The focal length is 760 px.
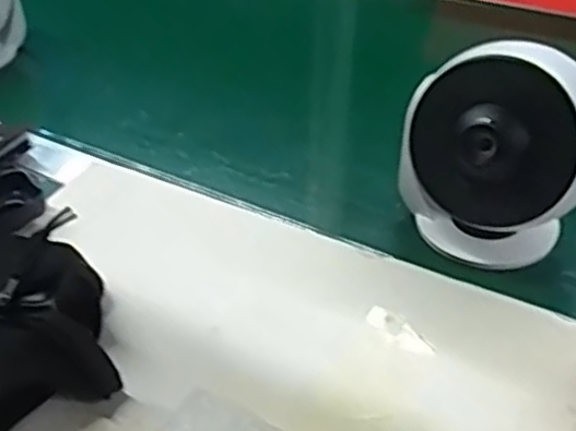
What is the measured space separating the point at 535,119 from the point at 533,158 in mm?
24

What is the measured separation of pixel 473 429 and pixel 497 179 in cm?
15.3

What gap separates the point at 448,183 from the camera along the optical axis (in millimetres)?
497

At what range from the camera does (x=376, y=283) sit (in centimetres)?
49.4

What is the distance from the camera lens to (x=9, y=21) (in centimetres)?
74.6

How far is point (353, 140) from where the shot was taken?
966mm

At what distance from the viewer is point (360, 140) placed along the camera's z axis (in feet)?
3.175

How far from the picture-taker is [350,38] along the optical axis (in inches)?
35.53

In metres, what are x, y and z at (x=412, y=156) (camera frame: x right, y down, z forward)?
(0.081, -0.039, 0.513)

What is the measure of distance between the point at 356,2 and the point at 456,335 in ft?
1.712

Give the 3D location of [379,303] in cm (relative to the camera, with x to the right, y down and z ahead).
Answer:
(5.6, 5.5, 48.0)

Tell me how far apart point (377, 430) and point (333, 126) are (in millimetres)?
588

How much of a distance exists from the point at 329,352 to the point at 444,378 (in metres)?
0.068

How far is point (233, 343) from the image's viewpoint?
46.9 cm

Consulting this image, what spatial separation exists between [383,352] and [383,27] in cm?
54.0

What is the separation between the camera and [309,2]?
0.856 m

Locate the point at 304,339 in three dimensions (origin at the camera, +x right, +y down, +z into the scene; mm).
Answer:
(9, 77, 473)

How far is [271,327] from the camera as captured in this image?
48.0 centimetres
